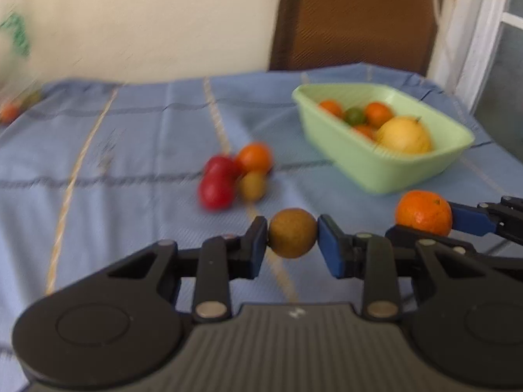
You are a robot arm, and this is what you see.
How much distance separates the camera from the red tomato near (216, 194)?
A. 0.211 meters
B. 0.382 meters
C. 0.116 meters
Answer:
A
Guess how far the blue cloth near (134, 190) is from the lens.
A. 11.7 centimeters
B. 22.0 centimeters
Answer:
B
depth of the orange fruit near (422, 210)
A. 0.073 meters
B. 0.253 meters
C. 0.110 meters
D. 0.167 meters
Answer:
D
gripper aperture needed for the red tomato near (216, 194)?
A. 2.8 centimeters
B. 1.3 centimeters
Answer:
A
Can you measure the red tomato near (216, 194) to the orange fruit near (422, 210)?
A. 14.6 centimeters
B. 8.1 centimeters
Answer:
A
